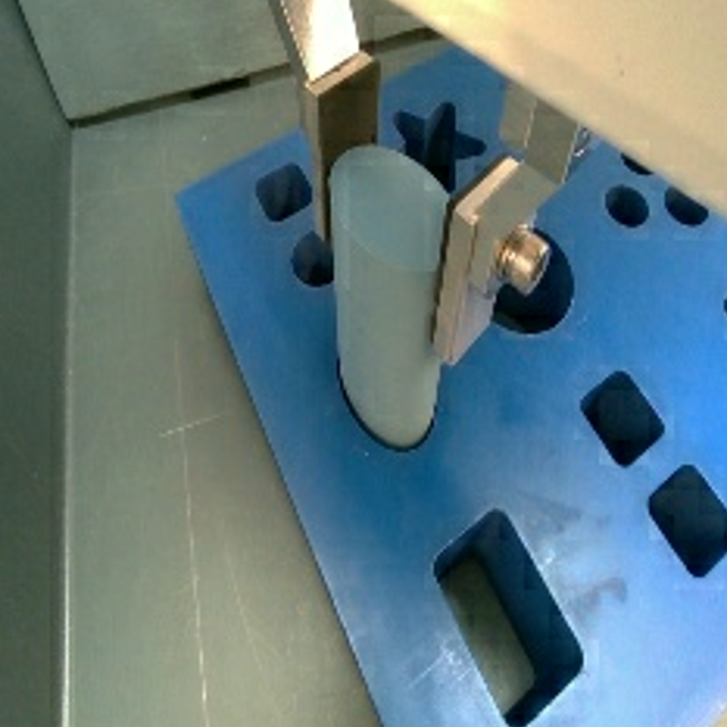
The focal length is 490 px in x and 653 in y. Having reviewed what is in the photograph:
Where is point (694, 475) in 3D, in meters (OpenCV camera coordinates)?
(0.116, 0.030, 0.170)

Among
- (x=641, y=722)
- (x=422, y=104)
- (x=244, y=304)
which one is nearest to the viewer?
(x=641, y=722)

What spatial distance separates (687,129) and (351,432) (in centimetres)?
13.1

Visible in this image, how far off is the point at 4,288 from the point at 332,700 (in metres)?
0.201

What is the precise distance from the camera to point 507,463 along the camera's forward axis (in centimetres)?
17.1

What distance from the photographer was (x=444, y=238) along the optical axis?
0.118 m

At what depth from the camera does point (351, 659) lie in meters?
0.194

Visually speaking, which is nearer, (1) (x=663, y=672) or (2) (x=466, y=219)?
(2) (x=466, y=219)

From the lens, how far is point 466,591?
0.660ft

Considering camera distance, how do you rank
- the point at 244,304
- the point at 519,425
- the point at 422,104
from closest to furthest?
the point at 519,425, the point at 244,304, the point at 422,104

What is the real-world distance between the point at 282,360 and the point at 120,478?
0.098 m

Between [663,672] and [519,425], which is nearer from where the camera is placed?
[663,672]

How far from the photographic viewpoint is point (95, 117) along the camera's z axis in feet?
1.038

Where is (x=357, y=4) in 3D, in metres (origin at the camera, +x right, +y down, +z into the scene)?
(-0.004, -0.177, 0.321)

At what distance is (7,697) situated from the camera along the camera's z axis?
174mm

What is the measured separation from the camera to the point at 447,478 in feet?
0.556

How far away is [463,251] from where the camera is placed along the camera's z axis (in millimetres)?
110

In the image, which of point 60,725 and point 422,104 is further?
point 422,104

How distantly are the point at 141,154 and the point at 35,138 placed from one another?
55mm

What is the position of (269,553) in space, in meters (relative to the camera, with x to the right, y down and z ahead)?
(-0.040, 0.062, 0.210)

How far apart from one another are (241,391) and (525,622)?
148 mm

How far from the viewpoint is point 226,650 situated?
19.6 cm

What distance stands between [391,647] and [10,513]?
160 millimetres
